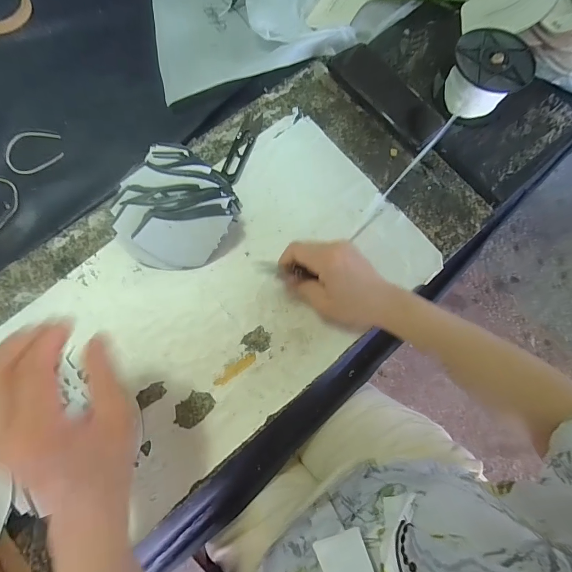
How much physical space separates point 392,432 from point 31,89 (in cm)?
64.8

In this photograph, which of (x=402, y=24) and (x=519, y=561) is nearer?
(x=519, y=561)

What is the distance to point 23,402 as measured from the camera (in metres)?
0.196

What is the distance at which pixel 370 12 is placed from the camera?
1.580 feet

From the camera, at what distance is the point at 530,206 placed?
4.459ft

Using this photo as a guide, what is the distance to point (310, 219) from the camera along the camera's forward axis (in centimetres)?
40.4

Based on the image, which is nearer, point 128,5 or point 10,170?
point 10,170

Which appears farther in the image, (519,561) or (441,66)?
(441,66)

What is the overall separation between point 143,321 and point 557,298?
1495 millimetres

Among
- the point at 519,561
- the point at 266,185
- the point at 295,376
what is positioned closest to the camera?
the point at 519,561

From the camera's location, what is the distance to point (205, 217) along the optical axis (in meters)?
0.353

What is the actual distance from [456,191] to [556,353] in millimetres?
1142

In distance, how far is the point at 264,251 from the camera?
1.294ft

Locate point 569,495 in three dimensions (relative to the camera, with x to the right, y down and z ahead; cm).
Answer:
(17.8, 13.1, 21.9)

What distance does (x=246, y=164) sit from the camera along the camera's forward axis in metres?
0.415

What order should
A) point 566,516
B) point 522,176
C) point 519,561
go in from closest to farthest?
point 519,561 → point 566,516 → point 522,176

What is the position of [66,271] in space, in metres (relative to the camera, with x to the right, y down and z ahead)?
(-0.236, -0.016, 0.376)

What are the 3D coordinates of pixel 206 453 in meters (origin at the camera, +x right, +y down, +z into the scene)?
(-0.079, 0.165, 0.346)

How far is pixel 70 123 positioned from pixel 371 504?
531 mm

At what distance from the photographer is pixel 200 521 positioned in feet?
1.478

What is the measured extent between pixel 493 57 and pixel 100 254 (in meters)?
0.508

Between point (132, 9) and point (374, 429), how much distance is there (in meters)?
0.663

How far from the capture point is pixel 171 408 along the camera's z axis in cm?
35.2
